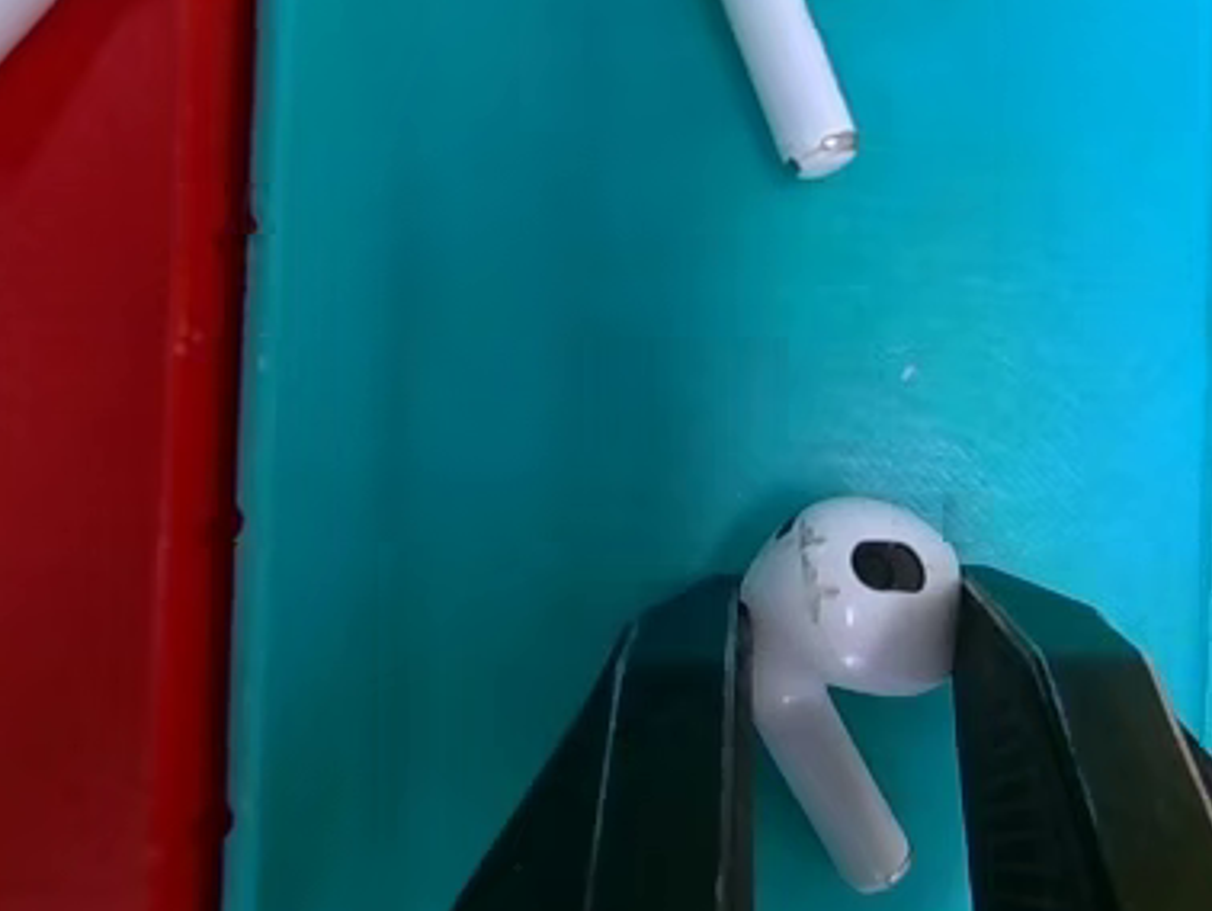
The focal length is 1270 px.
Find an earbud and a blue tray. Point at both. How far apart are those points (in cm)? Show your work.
Earbud: at (841, 633), depth ≈ 9.0 cm
Blue tray: at (533, 299), depth ≈ 10.2 cm
Offset in the image plane ≈ 3.5 cm
Depth offset = 10.2 - 9.0 = 1.2 cm
Straight-line distance = √(offset in the image plane² + depth offset²) = √(3.5² + 1.2²) = 3.7 cm
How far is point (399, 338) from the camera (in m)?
0.10
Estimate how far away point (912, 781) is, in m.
0.11
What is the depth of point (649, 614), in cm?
8.6
